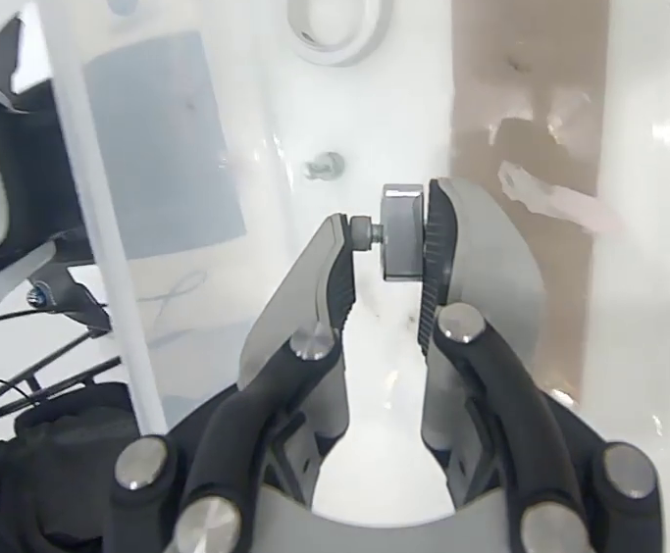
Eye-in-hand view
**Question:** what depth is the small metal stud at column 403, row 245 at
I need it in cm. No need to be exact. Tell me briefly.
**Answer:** The depth of the small metal stud at column 403, row 245 is 13 cm.

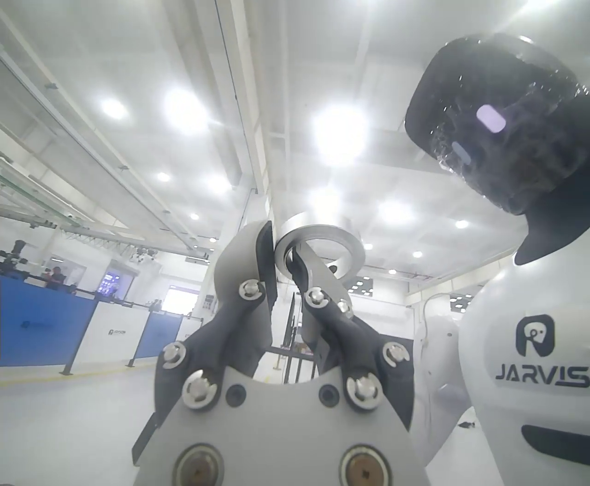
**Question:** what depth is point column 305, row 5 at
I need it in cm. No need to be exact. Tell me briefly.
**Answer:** The depth of point column 305, row 5 is 325 cm.

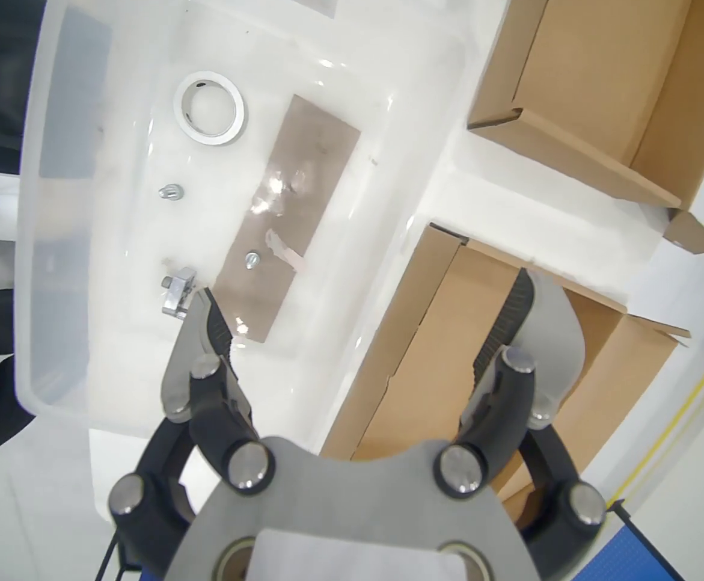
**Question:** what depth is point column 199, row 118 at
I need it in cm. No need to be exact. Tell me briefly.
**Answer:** The depth of point column 199, row 118 is 20 cm.

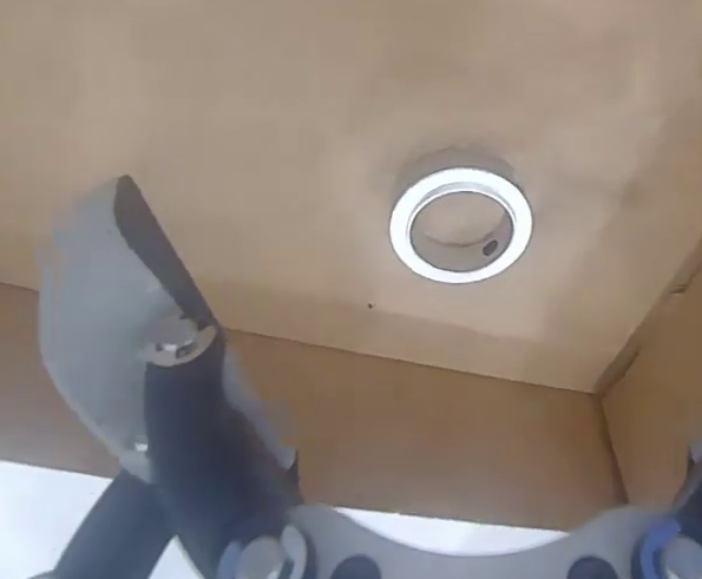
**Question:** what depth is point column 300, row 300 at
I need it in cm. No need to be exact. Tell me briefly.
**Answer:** The depth of point column 300, row 300 is 24 cm.

